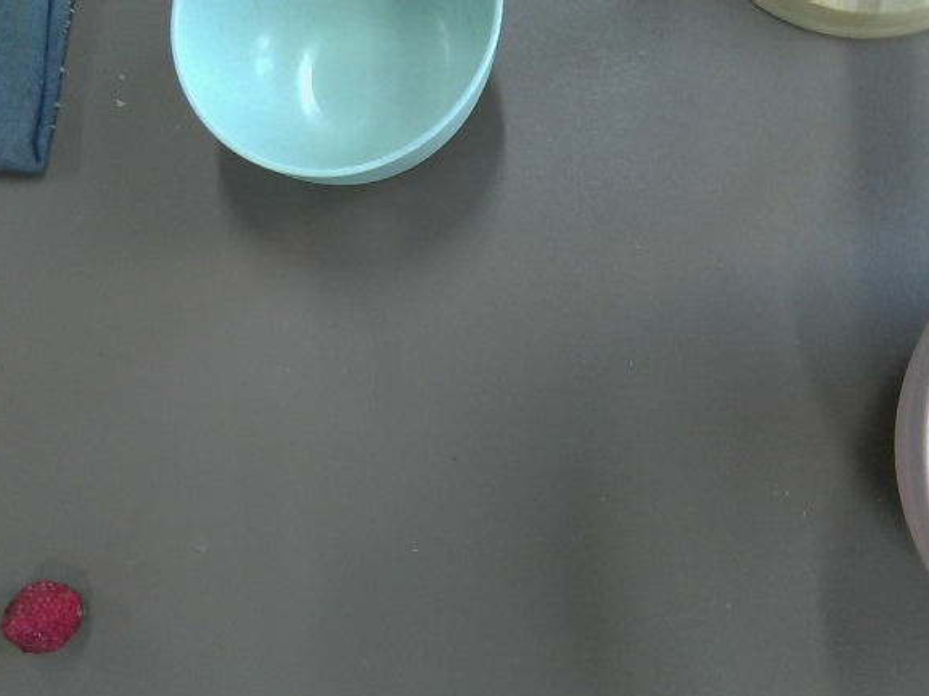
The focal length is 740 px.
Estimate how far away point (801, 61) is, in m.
0.322
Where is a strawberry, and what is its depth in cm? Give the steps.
Position in the image: (42, 618)
Edge pixels: (16, 596), (71, 638)
Size in pixels = √((71 - 16)² + (638 - 596)²) = 69 px
Physical size ≈ 3.0 cm
Depth = focal length × physical size / size in pixels = 740 × 3.0 / 69 = 32.2 cm
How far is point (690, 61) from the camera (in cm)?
32.8
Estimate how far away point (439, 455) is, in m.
0.330
